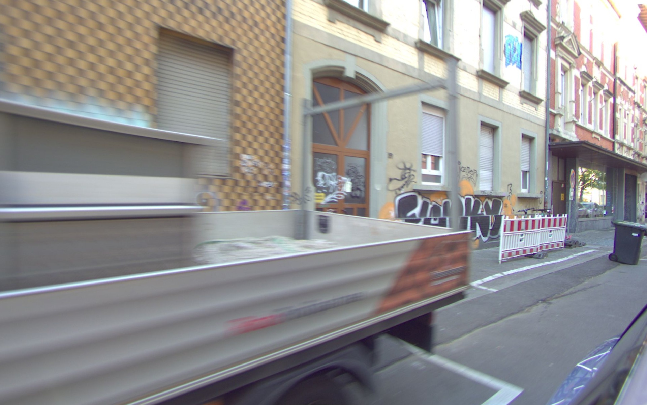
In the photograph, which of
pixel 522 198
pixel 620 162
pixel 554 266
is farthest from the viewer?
pixel 620 162

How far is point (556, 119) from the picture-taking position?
13.8 m

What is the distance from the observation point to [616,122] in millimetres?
19358

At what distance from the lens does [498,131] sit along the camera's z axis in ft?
35.9

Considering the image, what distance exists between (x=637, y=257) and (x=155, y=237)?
1130cm

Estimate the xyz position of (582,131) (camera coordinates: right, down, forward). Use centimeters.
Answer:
(1236, -301, 1570)

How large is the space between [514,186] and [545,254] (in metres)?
3.27

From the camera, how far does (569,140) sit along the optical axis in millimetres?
12619

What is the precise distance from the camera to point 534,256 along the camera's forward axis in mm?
8788

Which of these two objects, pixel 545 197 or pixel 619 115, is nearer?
pixel 545 197

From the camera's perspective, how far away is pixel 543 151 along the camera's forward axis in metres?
12.8

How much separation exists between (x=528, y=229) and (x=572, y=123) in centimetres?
960

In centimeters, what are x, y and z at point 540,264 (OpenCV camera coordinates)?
(509, 146, 769)

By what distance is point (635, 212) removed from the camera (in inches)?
852

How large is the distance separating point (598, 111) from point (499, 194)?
12.4 metres

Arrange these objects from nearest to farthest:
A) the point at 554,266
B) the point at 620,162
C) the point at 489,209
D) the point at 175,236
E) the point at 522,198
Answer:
1. the point at 175,236
2. the point at 554,266
3. the point at 489,209
4. the point at 522,198
5. the point at 620,162

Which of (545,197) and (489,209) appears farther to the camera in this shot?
(545,197)

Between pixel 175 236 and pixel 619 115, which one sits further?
pixel 619 115

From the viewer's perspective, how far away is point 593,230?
15.8 m

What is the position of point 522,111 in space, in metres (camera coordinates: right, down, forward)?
(7.11, -2.93, 11.72)

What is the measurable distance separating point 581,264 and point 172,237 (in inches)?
354

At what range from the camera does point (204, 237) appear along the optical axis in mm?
3256

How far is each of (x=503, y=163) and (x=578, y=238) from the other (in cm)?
511
